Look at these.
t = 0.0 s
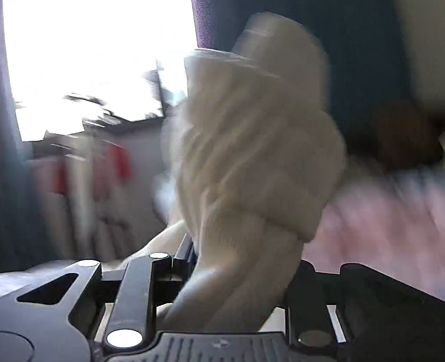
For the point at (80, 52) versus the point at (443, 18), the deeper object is the point at (80, 52).
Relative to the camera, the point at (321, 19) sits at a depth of 5 feet.
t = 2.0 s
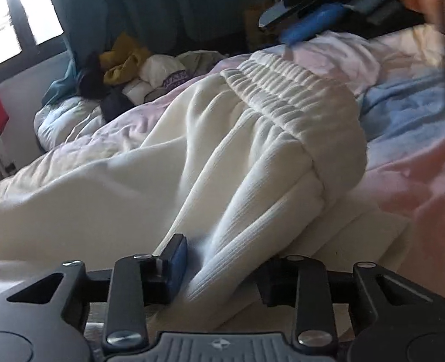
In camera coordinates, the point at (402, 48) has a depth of 2 feet.
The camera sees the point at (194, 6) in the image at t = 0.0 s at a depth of 5 feet.
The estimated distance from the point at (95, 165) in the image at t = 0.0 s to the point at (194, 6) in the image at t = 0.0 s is 3 feet.
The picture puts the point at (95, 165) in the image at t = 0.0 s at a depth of 4 feet.
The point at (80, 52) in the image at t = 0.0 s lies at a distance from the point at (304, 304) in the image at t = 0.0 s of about 6 feet.
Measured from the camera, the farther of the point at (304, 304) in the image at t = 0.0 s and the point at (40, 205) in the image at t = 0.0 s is the point at (40, 205) in the image at t = 0.0 s.
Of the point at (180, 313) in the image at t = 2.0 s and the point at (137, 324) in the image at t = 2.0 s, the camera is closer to the point at (137, 324) in the image at t = 2.0 s.
